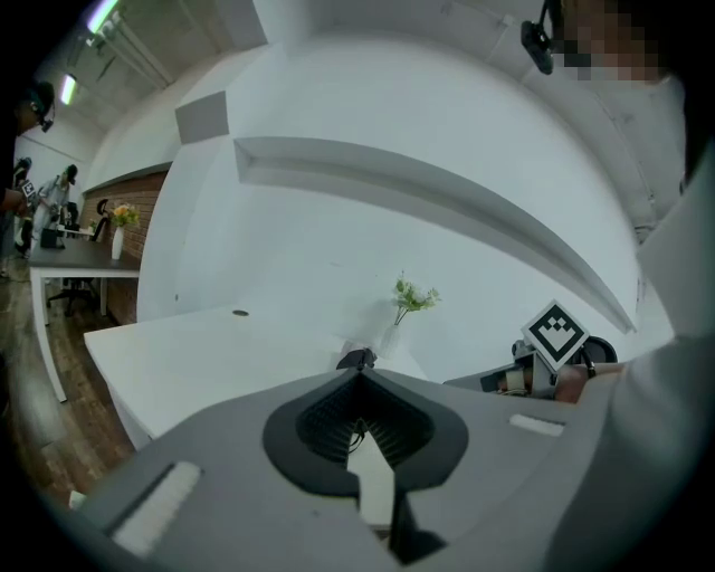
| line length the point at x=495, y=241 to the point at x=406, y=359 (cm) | 68.0 |
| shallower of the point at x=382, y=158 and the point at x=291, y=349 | point at x=291, y=349 |
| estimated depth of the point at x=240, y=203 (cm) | 67.6 |
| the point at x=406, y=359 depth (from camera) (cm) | 59.2 |
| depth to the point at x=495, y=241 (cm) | 65.5 |
